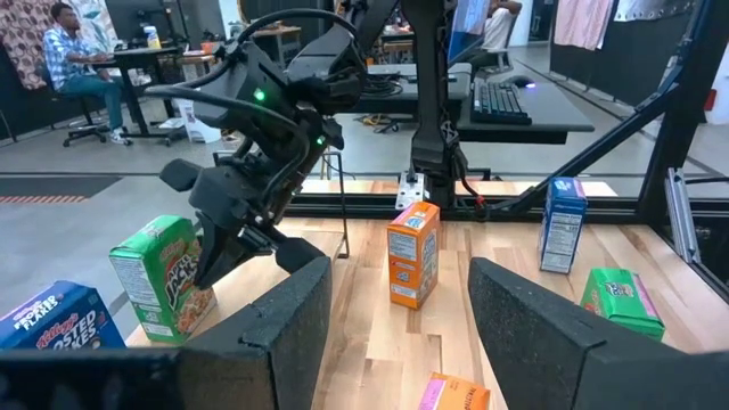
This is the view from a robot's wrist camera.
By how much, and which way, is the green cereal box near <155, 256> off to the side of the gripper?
23.5 cm to the left

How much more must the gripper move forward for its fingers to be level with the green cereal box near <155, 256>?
24.9 cm

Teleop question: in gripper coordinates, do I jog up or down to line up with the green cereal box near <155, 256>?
down

